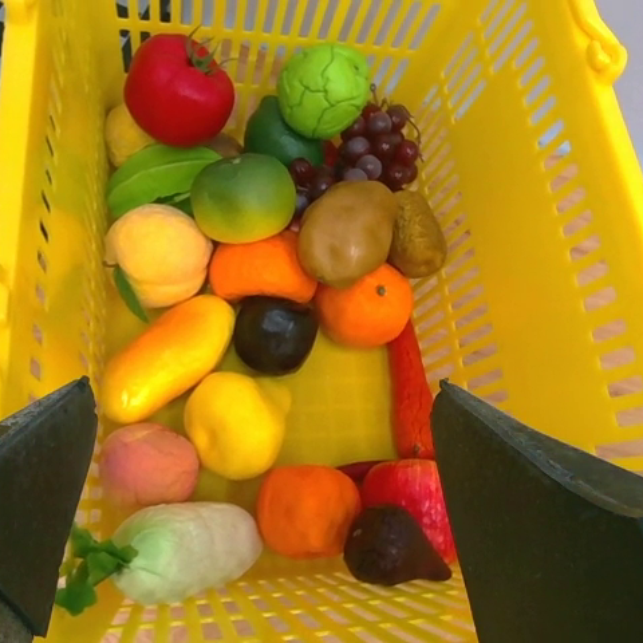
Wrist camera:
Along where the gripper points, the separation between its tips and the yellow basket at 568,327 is 127 mm.
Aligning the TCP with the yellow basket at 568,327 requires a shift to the right.
